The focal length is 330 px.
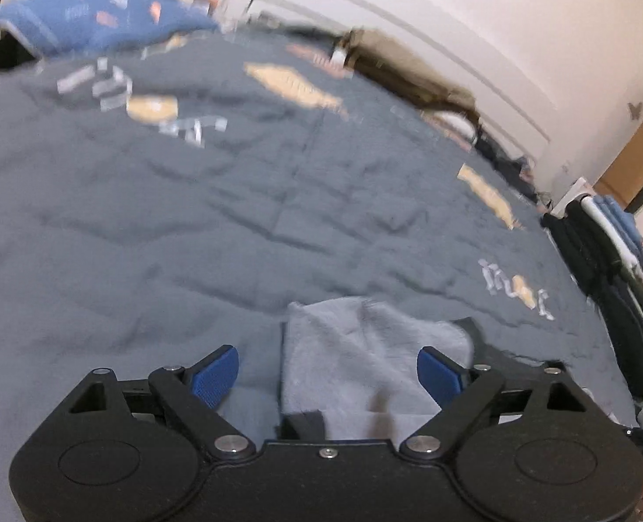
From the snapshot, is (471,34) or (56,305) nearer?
(56,305)

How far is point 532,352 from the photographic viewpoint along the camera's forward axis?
0.339 metres

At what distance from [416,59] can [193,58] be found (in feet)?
3.225

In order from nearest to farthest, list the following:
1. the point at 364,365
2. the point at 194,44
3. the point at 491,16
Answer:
the point at 364,365 → the point at 194,44 → the point at 491,16

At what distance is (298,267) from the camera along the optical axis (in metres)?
0.241

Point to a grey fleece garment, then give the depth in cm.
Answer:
(363, 357), 18.7 cm

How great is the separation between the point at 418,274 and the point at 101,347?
27.9 cm

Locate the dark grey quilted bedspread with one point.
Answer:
[231,209]

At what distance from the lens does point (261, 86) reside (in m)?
0.515

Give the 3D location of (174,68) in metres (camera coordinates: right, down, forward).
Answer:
(-0.214, -0.282, 0.382)

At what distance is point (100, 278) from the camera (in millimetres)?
158

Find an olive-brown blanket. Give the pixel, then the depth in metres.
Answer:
(407, 69), 1.079 metres

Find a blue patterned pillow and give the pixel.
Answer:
(100, 16)

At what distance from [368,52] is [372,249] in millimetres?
1086

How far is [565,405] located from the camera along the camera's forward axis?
68mm

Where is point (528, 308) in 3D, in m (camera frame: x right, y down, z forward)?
(0.309, 0.069, 0.416)

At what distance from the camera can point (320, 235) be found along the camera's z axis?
28.2 centimetres

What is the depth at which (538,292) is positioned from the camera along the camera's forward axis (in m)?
0.484

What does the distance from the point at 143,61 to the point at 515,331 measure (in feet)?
1.947

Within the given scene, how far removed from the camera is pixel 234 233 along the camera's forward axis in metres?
0.234

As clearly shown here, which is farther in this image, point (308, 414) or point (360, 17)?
point (360, 17)
